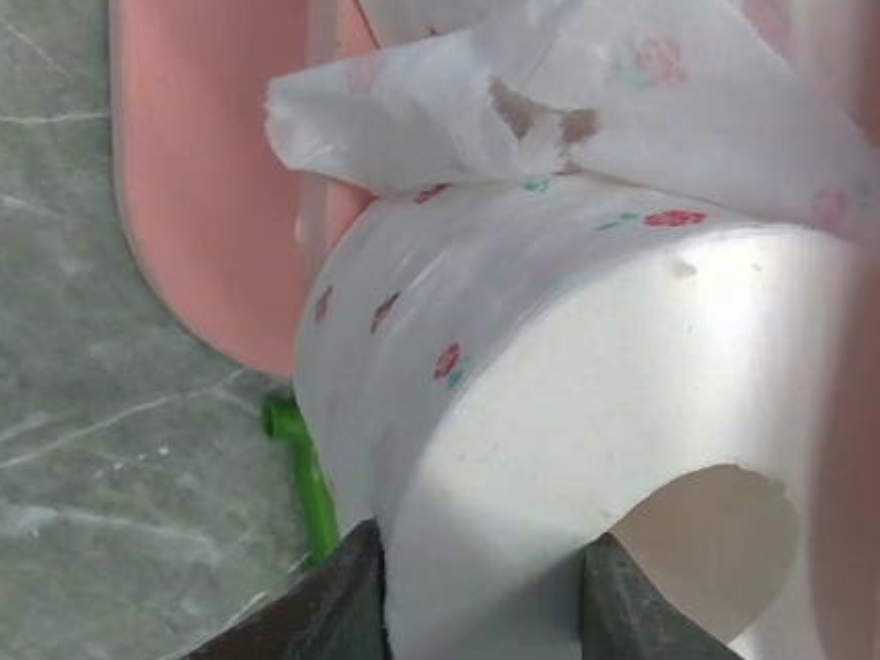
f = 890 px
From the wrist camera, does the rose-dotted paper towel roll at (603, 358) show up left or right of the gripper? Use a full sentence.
The rose-dotted paper towel roll at (603, 358) is positioned to the gripper's right.
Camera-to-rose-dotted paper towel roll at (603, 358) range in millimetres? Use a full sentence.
The distance between the lens and the rose-dotted paper towel roll at (603, 358) is 127 mm.
